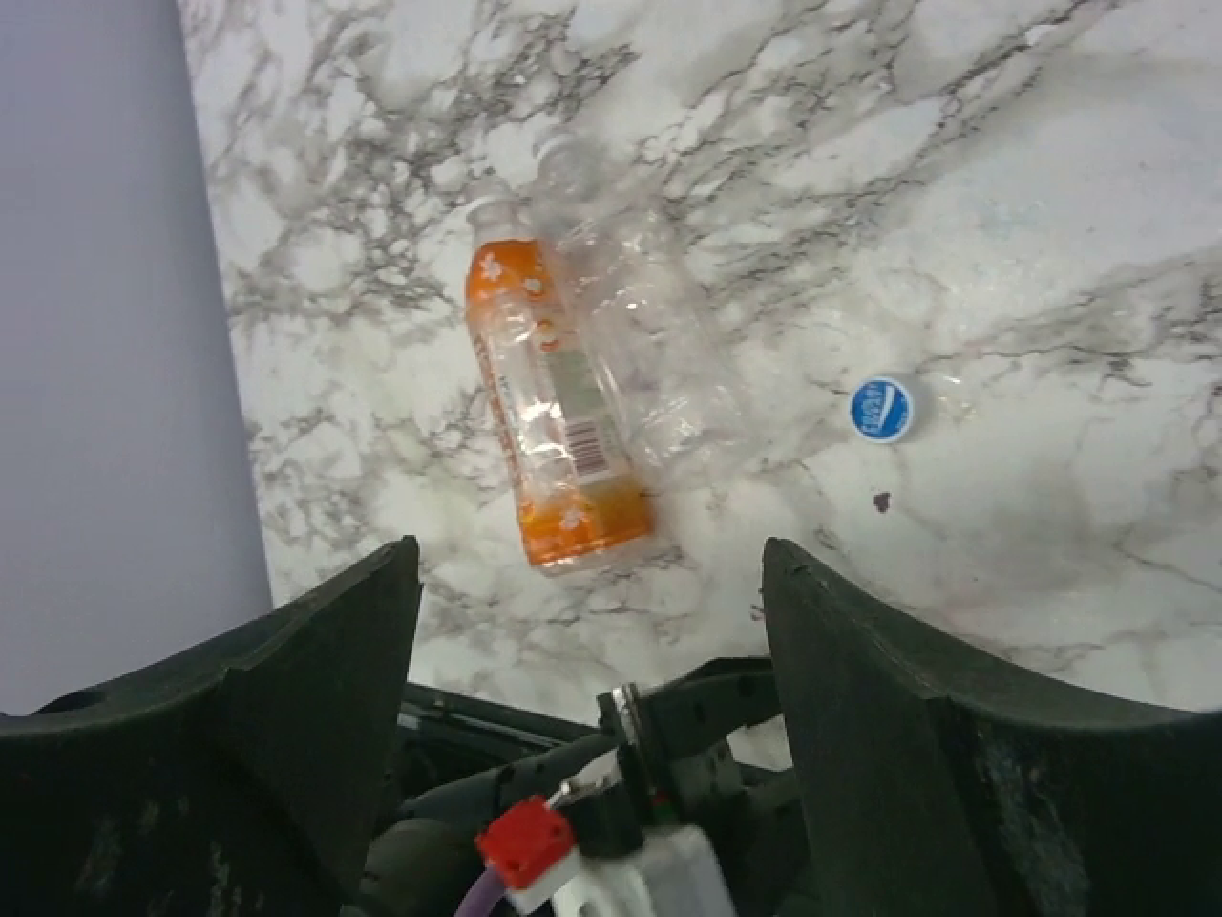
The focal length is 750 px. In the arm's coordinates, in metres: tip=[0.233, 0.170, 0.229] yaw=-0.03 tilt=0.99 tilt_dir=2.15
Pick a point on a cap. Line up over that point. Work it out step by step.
Cap: pixel (884, 409)
Spot straight below the gripper: (952, 462)
Error right in the image ≈ -0.023 m
Error up in the image ≈ 0.021 m
Image right, in the arm's axes = (cos(yaw), sin(yaw)) = (cos(-0.03), sin(-0.03)) = (1.000, -0.030)
Image up, in the arm's axes = (-sin(yaw), cos(yaw)) = (0.030, 1.000)
Move = error right × image right + error up × image up = -0.023 × (1.000, -0.030) + 0.021 × (0.030, 1.000) = (-0.022, 0.022) m
New position = tip + move = (0.233, 0.170) + (-0.022, 0.022) = (0.211, 0.192) m
Distance to move = √((-0.022)² + 0.022²) = 0.031 m
Already lined up (within 0.02 m)? 0.031 ≥ 0.02, so no
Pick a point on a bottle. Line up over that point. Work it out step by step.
Bottle: pixel (631, 295)
Spot straight below the gripper: (952, 462)
Error right in the image ≈ -0.170 m
Error up in the image ≈ 0.082 m
Image right, in the arm's axes = (cos(yaw), sin(yaw)) = (cos(-0.03), sin(-0.03)) = (1.000, -0.030)
Image up, in the arm's axes = (-sin(yaw), cos(yaw)) = (0.030, 1.000)
Move = error right × image right + error up × image up = -0.170 × (1.000, -0.030) + 0.082 × (0.030, 1.000) = (-0.168, 0.087) m
New position = tip + move = (0.233, 0.170) + (-0.168, 0.087) = (0.065, 0.257) m
Distance to move = √((-0.168)² + 0.087²) = 0.189 m
Already lined up (within 0.02 m)? 0.189 ≥ 0.02, so no
